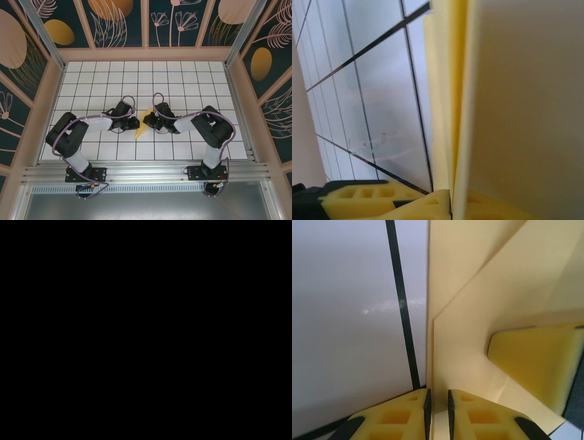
### Find the distance between the yellow paper plane at x=541, y=90 and the camera. Use mm. A rough figure will do. Tell me briefly.
67 mm.

### The spot at x=476, y=87 is less than 200 mm from camera, true?
Yep

### Is the spot at x=540, y=210 further back in the scene than the spot at x=307, y=173?
Nope

### Give the depth of the spot at x=390, y=124 relative to the camera. Use mm. A rough figure will do. Tell me briefly.
166 mm from the camera.

### What distance separates the yellow paper plane at x=541, y=90 from the spot at x=476, y=87, in mm? A rough figure will do. Answer in a sentence.
My estimate is 27 mm.

### Compute the depth difference, the spot at x=321, y=7 minus the spot at x=541, y=24. Use mm. A rough figure will do. Answer in a sentence.
The spot at x=321, y=7 is 205 mm farther back.

### What's the z-distance of the spot at x=298, y=108 from the camera, in mm? A rough figure will do. Tell me briefly.
Maybe 562 mm.

